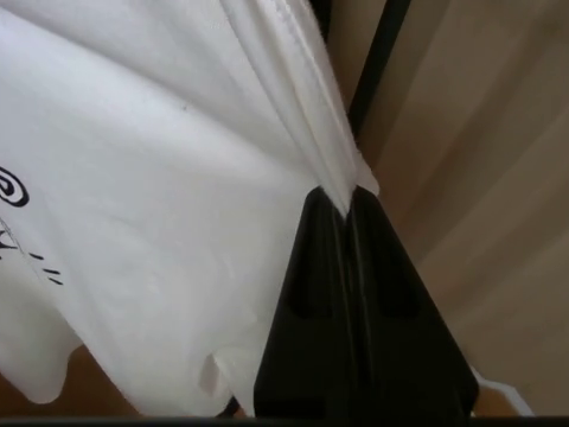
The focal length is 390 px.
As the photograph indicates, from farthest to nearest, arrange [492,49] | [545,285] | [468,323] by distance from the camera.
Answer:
[468,323] → [545,285] → [492,49]

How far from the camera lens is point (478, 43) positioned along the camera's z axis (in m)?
0.63

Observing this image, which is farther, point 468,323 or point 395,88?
point 468,323

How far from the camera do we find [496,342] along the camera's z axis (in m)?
1.03

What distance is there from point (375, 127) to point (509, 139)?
0.29m

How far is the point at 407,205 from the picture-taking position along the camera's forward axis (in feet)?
3.19

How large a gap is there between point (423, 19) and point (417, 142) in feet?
0.85

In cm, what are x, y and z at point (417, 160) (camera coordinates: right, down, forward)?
(31.1, -12.2, 86.4)

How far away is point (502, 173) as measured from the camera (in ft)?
2.35

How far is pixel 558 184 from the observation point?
656 millimetres

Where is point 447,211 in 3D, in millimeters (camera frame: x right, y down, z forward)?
(388, -4, 877)

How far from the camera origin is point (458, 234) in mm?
883

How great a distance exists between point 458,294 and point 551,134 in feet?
1.77

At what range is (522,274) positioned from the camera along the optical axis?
83.6cm

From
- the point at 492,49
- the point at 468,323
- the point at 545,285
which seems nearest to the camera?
the point at 492,49

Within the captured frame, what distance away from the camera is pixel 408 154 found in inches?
33.87

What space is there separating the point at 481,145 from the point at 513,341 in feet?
1.97

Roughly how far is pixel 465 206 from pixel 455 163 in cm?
10.7

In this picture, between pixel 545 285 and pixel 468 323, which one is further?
pixel 468 323

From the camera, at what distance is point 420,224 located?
97.0 centimetres

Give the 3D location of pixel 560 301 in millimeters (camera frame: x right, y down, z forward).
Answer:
(627, 201, 813)

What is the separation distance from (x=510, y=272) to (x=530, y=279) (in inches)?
1.73
